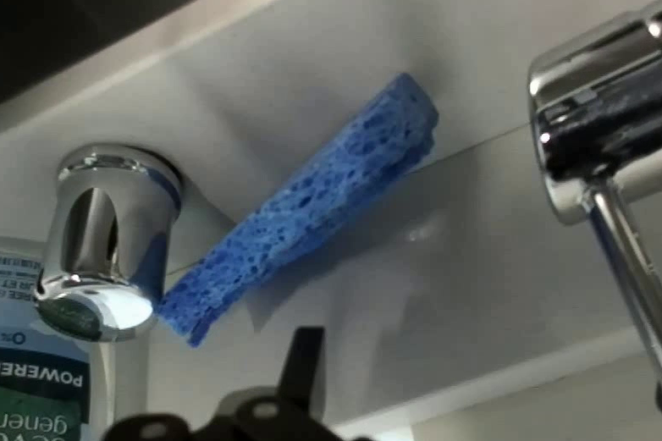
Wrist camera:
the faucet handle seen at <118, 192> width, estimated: 0.040 meters
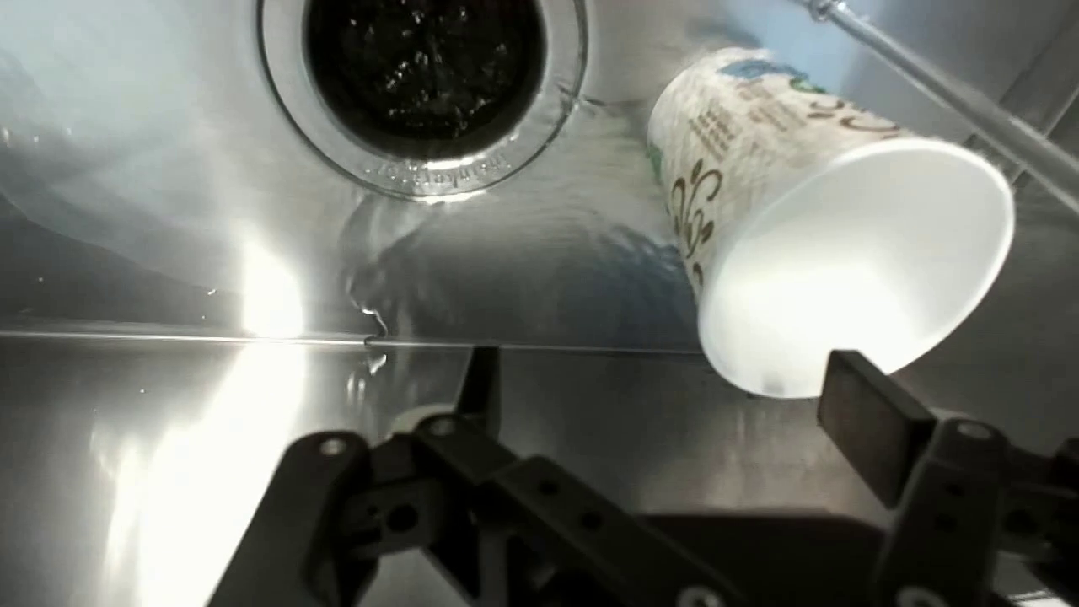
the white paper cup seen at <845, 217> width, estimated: 0.105 meters
